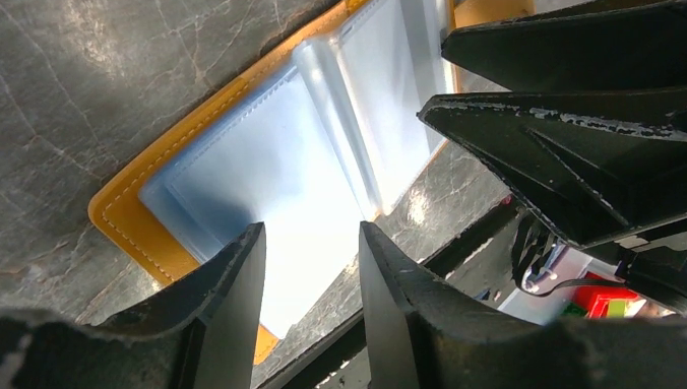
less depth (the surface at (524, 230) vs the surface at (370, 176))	The surface at (370, 176)
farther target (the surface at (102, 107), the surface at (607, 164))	The surface at (607, 164)
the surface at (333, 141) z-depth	16.4 cm
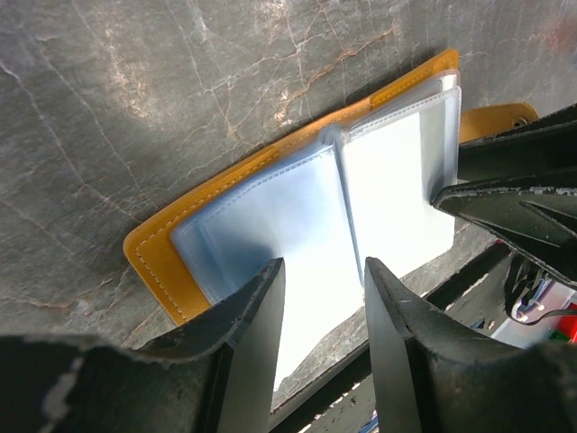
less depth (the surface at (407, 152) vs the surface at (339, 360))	The surface at (407, 152)
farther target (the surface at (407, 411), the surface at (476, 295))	The surface at (476, 295)
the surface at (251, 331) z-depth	8.4 cm
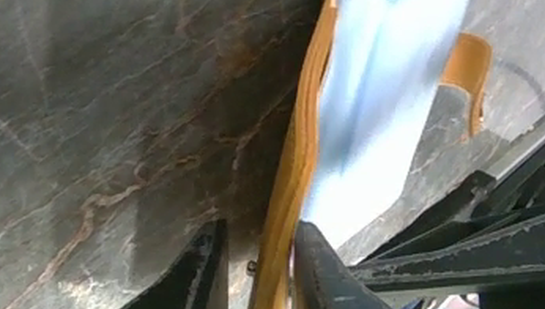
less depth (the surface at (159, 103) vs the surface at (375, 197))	The surface at (159, 103)
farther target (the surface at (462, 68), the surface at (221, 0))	The surface at (462, 68)
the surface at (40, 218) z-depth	13.3 cm
